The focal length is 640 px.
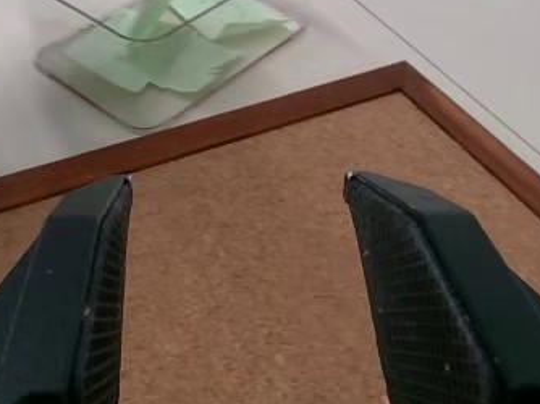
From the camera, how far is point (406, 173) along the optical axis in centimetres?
29.8

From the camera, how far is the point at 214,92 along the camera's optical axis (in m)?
0.33

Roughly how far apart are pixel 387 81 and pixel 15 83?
199 millimetres

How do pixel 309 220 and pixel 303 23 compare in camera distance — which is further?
pixel 303 23

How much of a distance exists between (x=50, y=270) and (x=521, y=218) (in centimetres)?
25.6

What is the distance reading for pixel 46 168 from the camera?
27.2cm

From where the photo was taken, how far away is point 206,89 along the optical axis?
1.081 ft

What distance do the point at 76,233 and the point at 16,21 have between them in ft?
1.07

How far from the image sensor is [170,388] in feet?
0.70

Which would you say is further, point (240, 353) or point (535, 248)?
point (535, 248)

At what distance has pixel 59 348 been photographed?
6.0cm

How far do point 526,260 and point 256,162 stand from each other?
0.12 m

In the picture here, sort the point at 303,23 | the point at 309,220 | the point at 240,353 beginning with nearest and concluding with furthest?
1. the point at 240,353
2. the point at 309,220
3. the point at 303,23

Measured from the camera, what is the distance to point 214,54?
0.35 m

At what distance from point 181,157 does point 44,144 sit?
6.8 centimetres

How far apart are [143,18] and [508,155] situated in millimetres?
204

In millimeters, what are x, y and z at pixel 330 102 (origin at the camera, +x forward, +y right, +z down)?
(326, 30, -51)

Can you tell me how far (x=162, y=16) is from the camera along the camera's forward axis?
354mm

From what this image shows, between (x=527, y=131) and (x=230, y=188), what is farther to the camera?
(x=527, y=131)

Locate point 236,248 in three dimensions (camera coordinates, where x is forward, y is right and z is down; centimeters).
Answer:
(25.6, -1.4, 1.8)

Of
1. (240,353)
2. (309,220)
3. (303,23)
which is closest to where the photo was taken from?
(240,353)

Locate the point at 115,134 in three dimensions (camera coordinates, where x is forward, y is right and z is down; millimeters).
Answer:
(301, -76, -33)

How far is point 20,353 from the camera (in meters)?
0.06
